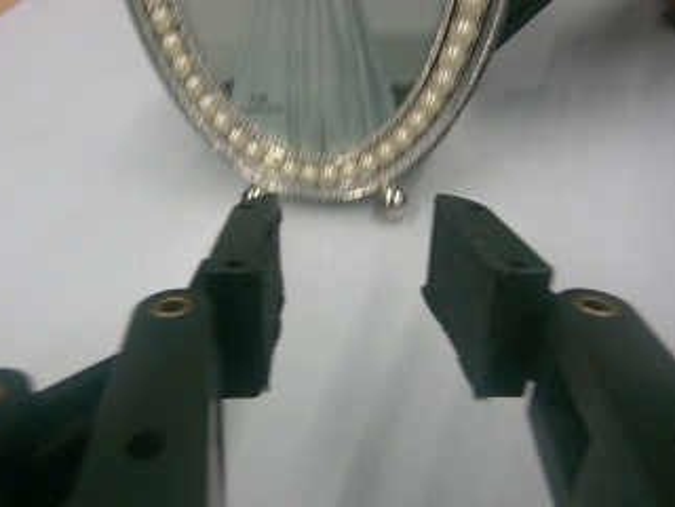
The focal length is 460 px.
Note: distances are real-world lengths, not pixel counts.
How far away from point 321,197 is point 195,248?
0.057 meters

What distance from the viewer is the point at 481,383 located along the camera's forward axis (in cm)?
8.3

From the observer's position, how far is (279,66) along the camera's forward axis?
0.535 ft

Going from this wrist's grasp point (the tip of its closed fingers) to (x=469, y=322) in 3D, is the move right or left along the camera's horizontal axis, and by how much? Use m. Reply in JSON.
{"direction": "right", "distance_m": 0.022}

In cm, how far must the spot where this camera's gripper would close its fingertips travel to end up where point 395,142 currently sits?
6.8

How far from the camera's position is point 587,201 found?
0.181 meters

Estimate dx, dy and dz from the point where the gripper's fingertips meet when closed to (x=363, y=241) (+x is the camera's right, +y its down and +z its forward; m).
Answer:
(0.008, 0.000, 0.075)

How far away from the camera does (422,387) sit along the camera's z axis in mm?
147

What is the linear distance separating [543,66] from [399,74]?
0.122 m

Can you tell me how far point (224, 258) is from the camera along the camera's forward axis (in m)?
0.082

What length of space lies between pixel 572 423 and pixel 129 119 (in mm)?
255

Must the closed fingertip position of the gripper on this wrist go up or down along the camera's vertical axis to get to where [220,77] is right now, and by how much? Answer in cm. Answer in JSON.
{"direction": "up", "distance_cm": 6.2}

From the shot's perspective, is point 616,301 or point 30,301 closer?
point 616,301

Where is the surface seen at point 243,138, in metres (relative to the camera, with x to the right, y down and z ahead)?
(-0.037, -0.045, 0.179)

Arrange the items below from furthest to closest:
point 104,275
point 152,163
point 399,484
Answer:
point 152,163 → point 104,275 → point 399,484

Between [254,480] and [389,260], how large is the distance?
0.291 feet

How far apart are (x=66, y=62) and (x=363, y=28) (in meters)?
0.246

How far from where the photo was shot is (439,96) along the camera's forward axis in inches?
6.00

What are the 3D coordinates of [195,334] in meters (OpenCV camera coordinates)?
(-0.022, 0.012, 0.069)

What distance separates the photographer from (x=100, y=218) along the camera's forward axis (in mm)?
204

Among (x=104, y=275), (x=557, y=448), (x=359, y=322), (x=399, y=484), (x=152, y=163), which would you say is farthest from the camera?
(x=152, y=163)

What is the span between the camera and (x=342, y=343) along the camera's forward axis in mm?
159

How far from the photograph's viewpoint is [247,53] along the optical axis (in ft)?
0.537

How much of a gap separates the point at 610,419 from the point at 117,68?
0.319 meters

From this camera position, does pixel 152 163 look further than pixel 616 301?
Yes

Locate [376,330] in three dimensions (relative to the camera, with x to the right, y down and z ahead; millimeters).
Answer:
(13, 27, 160)

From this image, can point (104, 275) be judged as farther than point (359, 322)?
Yes
